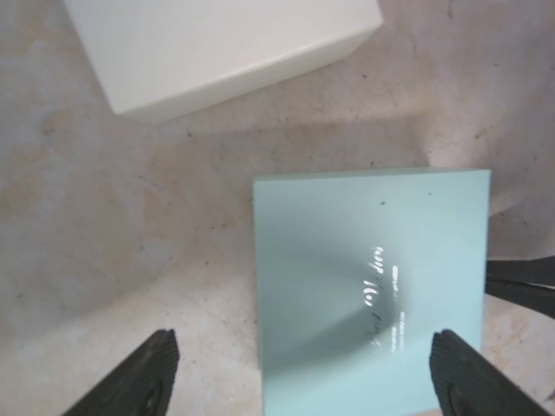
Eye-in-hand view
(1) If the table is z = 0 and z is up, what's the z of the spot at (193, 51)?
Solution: 3.4 cm
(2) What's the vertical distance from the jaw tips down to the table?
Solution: 3.8 cm
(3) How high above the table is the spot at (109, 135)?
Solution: 0.0 cm
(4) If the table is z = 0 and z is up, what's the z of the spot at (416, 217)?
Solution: 3.7 cm
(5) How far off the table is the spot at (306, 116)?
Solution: 0.0 cm
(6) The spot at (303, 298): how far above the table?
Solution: 3.6 cm
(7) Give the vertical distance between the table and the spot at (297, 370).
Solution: 3.7 cm
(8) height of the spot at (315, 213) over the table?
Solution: 3.6 cm
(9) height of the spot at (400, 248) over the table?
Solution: 3.7 cm
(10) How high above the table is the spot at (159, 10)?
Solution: 3.4 cm
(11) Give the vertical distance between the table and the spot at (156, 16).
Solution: 3.4 cm
